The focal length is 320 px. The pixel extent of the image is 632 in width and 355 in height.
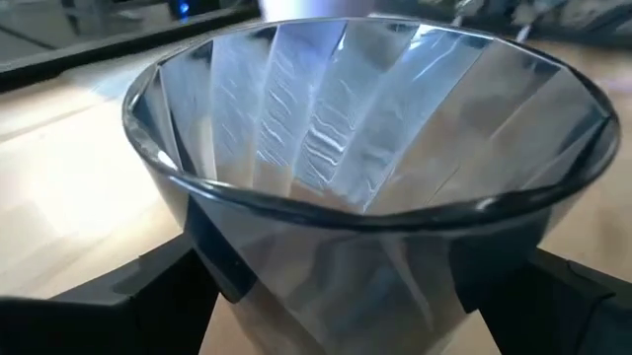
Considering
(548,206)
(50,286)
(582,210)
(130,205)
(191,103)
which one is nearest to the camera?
(548,206)

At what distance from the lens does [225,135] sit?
0.127 metres

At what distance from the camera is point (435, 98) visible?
0.447 feet

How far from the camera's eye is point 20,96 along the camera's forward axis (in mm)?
298

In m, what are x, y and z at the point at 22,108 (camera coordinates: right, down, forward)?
(-0.263, -0.064, 0.281)

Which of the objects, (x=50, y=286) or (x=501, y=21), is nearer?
(x=50, y=286)

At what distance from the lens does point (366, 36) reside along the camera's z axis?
142 mm

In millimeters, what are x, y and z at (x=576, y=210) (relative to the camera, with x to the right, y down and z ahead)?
(187, 22, 230)

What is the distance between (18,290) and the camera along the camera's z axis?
0.153 metres

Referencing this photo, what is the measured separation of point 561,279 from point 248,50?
12.5 centimetres

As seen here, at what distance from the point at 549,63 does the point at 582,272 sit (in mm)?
67

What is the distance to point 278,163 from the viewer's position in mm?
151

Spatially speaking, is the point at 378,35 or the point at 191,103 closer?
the point at 191,103

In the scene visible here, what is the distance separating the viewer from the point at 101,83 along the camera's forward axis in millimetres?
331

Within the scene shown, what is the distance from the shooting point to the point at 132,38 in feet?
1.351

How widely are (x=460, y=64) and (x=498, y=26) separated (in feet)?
1.756

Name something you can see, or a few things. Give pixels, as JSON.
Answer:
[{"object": "clear ribbed glass", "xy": [364, 148]}]

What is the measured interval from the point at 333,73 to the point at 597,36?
574mm
